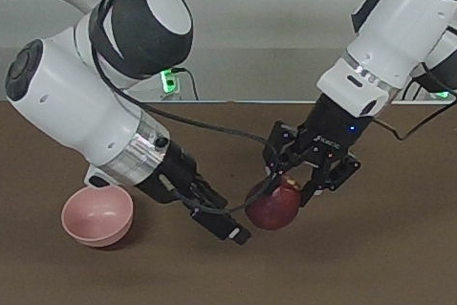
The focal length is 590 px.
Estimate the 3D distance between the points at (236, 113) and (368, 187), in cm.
32.6
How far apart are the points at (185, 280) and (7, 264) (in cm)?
30.8
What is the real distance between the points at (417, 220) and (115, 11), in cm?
65.2
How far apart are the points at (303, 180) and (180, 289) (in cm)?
31.6
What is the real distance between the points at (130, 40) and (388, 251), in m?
0.588
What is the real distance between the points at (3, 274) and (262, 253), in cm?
43.9
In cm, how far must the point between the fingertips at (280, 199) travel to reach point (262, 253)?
20.6
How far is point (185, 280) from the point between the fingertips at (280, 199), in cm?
25.9
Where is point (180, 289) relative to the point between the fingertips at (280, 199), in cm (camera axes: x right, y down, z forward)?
-17.1, 14.7, 13.9
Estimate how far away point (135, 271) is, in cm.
100.0
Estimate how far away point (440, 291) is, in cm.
98.7
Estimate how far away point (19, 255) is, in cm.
101.4
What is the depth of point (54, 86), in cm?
60.1
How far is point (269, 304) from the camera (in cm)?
96.6
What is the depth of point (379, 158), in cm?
116.1
